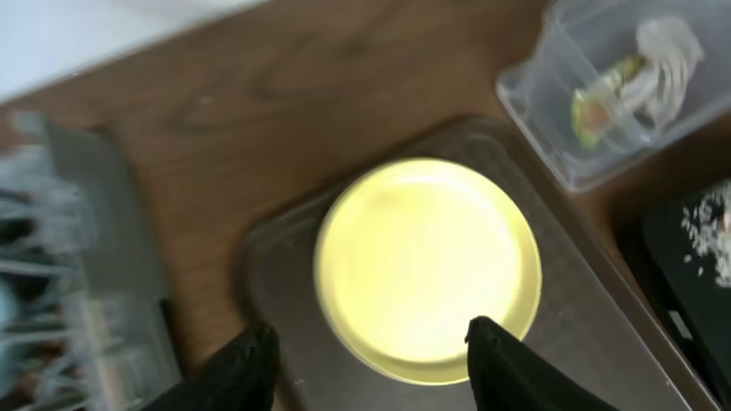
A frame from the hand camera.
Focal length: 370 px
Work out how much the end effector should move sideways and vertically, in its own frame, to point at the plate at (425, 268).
5.0 cm right, 11.9 cm down.

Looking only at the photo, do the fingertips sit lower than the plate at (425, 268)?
Yes.

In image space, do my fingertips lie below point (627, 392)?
No.

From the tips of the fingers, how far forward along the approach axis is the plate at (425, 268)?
Approximately 19.6 cm.

